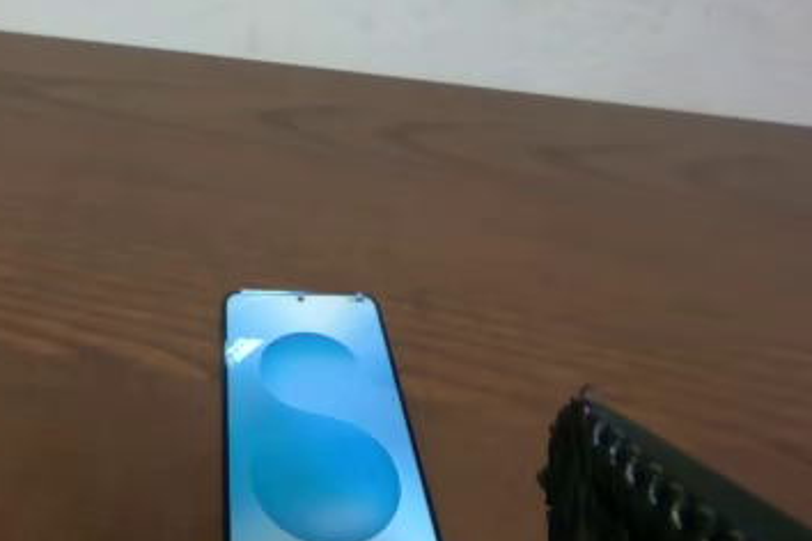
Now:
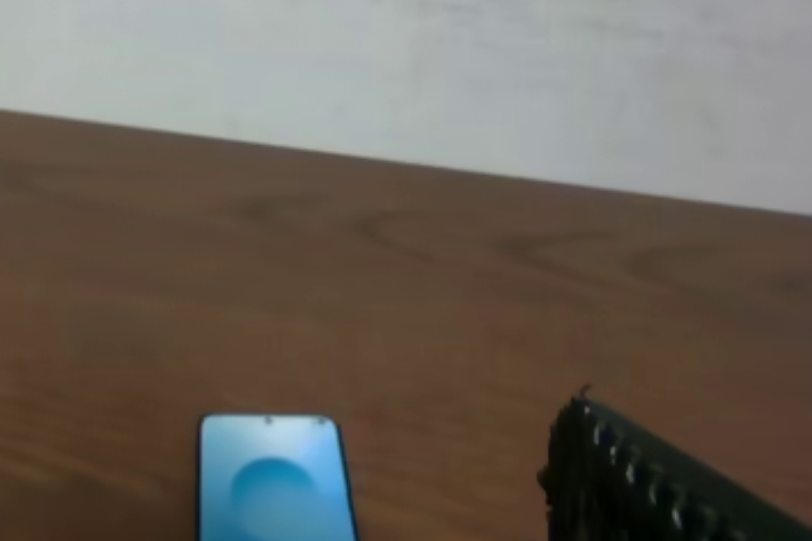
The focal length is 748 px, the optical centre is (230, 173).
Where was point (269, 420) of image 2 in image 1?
[301, 298]
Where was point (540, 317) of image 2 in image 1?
[586, 215]
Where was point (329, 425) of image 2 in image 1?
[367, 303]
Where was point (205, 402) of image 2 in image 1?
[226, 285]
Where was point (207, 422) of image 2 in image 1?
[233, 300]
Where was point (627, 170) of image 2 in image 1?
[667, 87]
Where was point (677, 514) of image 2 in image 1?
on the gripper
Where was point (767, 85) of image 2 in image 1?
out of view
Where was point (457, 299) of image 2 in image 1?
[496, 198]
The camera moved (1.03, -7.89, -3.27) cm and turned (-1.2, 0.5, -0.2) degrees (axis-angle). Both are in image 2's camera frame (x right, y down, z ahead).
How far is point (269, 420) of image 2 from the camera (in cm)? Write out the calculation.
Match in image 1: (301, 298)
Lens distortion: small
Corrected for the turn = (301, 298) rotated by (1.2, -0.5, 0.2) degrees = (294, 282)
Parallax in y = 282 - 420 = -138 px
Pixels from centre = 282 - 173 = 109 px
Depth = (focal length * move down - pixels from centre * move ahead) / parallax = (748 * (-7.89) - 109 * (-3.27)) / (-138) = (-5901.72 - (-356.43)) / (-138) = -5545.29 / (-138) = 40.2 cm
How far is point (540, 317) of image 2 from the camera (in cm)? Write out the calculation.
Match in image 1: (586, 215)
Lens distortion: small
Corrected for the turn = (586, 215) rotated by (1.2, -0.5, 0.2) degrees = (578, 200)
Parallax in y = 200 - 317 = -117 px
Pixels from centre = 200 - 173 = 27 px
Depth = (focal length * move down - pixels from centre * move ahead) / parallax = (748 * (-7.89) - 27 * (-3.27)) / (-117) = (-5901.72 - (-88.29)) / (-117) = -5813.43 / (-117) = 49.7 cm
